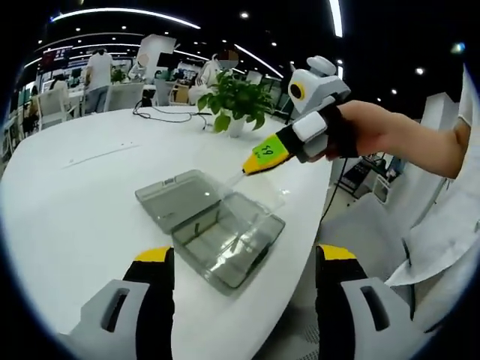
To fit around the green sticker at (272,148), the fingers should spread 28 millimetres.
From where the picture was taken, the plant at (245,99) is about 594 millimetres away.
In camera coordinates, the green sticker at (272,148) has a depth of 152 millimetres.
